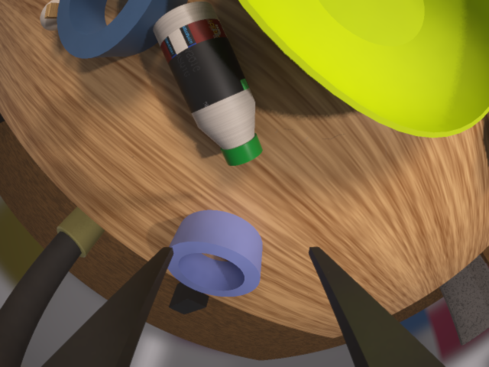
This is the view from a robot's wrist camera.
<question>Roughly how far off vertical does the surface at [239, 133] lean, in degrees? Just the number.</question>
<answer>56</answer>
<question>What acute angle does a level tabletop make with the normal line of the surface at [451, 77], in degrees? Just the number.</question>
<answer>46</answer>
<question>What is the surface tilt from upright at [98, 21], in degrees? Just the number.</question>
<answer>0</answer>
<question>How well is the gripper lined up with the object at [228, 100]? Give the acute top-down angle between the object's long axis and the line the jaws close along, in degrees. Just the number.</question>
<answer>67</answer>
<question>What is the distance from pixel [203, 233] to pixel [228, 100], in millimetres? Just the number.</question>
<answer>126</answer>
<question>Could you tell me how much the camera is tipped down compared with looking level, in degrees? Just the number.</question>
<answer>58</answer>
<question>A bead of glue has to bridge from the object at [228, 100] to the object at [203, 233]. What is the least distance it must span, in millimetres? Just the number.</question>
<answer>72</answer>
